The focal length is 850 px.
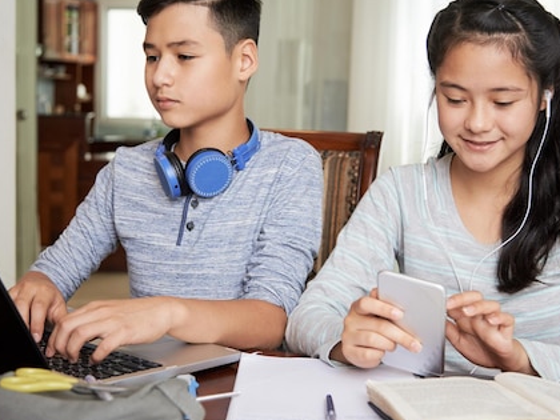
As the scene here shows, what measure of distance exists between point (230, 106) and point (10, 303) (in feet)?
2.16

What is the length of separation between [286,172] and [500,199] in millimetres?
342

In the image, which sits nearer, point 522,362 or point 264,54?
point 522,362

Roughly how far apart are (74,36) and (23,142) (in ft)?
14.0

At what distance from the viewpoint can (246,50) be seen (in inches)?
56.9

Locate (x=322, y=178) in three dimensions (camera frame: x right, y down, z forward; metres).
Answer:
(0.07, -0.05, 1.44)

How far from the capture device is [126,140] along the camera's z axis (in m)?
6.09

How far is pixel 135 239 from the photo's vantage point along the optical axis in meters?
1.38

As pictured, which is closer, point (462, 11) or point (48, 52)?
point (462, 11)

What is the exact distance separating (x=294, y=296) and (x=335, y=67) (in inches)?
113

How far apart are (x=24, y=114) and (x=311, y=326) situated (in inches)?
116

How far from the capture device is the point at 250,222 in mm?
1345

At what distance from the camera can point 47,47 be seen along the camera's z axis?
7.37 meters

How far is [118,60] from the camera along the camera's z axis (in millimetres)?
8003

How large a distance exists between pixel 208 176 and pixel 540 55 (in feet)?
1.67

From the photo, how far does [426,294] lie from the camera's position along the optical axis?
0.86m

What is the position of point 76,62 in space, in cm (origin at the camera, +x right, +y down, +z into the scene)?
(-184, -134, 775)

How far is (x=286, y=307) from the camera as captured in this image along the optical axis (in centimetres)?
123

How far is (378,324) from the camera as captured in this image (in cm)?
91

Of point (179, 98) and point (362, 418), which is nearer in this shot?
point (362, 418)

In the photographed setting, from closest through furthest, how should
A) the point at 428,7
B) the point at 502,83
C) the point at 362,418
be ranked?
the point at 362,418
the point at 502,83
the point at 428,7

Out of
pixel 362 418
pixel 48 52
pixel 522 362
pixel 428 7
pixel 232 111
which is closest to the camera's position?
pixel 362 418

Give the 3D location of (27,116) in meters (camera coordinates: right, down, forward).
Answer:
(-1.11, -0.41, 3.77)
